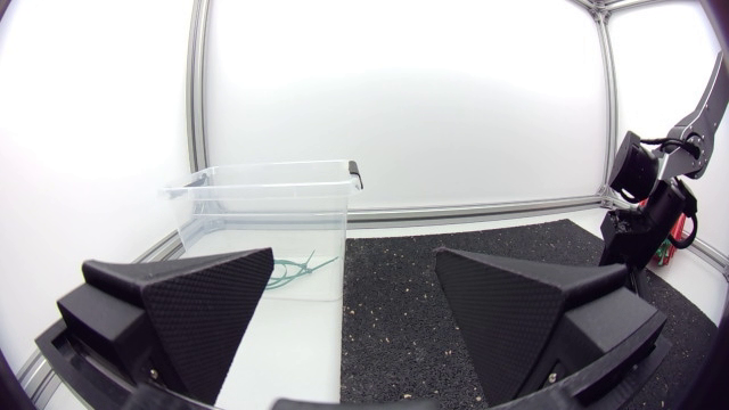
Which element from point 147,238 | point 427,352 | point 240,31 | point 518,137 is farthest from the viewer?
point 518,137

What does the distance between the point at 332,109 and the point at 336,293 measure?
404 millimetres

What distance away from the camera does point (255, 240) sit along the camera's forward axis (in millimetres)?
322

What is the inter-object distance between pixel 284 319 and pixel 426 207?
44.6 centimetres

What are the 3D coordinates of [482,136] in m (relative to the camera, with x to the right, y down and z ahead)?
(0.332, -0.128, 0.602)

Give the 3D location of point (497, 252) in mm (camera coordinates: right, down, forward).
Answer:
(271, 126, 423)

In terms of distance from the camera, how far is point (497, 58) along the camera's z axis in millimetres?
551

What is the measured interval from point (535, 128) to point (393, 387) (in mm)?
730

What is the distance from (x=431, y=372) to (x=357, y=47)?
61.8 centimetres

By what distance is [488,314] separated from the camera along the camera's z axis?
6.7 centimetres

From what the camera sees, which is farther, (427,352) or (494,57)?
(494,57)

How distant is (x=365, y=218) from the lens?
0.604m

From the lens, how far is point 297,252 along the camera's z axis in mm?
335

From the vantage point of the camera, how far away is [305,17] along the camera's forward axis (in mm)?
519

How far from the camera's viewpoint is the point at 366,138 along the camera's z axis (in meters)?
0.597

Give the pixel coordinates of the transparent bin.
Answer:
(263, 188)

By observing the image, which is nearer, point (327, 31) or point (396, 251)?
point (396, 251)

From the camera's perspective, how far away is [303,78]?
1.828 ft
